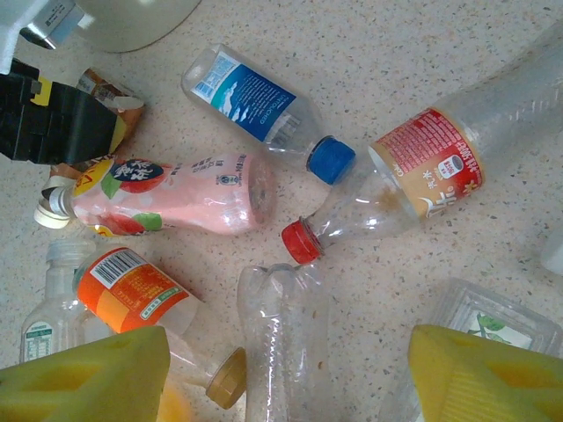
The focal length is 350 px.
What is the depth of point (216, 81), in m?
0.273
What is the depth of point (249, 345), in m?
0.223
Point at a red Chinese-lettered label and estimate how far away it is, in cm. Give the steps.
Position in the image: (435, 163)
Edge pixels: (405, 122), (457, 198)
Size in the image = sqrt((457 - 405)^2 + (198 - 122)^2) = 92 px
Actual size ≈ 5.6 cm
Depth = focal length * actual size / size in the image = 350 * 5.6 / 92 = 21.3 cm
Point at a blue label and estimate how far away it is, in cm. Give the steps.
Position in the image: (249, 98)
Edge pixels: (227, 116), (258, 74)
Size in the image = sqrt((258 - 227)^2 + (116 - 74)^2) = 52 px
Actual size ≈ 3.9 cm
Depth = focal length * actual size / size in the image = 350 * 3.9 / 52 = 26.2 cm
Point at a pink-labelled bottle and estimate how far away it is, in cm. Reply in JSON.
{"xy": [223, 193], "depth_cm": 24.4}
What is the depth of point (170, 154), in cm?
34.4
